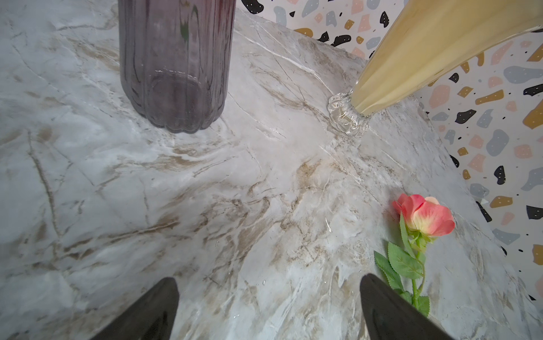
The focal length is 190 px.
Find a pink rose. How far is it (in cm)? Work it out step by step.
Position in the image: (428, 218)
Opposite edges: (420, 232), (426, 197)
Span in the image = sqrt((426 - 420)^2 + (232 - 197)^2) = 36 px
Physical span: about 5.0 cm
Distance from the camera = focal length * physical span / span in the image = 190 * 5.0 / 36 = 26.4 cm
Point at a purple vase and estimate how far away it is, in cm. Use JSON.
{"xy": [174, 34], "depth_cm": 13.6}
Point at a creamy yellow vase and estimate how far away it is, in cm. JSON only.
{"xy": [440, 32], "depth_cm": 21.2}
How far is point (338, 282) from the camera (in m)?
0.225
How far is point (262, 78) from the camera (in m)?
0.313
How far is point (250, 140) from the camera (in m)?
0.252
